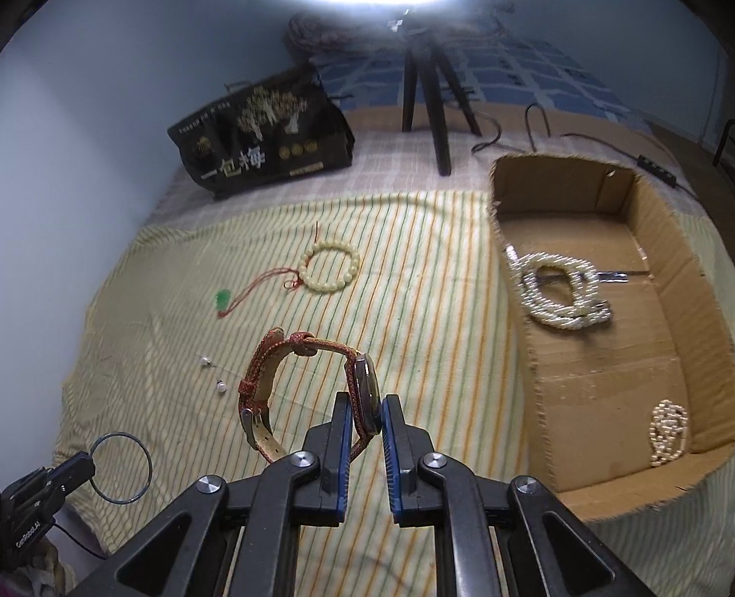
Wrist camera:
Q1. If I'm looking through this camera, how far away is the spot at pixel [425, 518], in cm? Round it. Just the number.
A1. 6

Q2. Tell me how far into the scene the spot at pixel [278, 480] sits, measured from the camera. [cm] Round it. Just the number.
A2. 7

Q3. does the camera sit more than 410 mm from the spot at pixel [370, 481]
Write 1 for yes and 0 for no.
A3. 0

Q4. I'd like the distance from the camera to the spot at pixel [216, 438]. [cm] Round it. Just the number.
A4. 22

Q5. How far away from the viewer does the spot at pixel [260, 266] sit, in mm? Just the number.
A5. 305

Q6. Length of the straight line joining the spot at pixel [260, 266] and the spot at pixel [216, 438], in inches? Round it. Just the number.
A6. 7

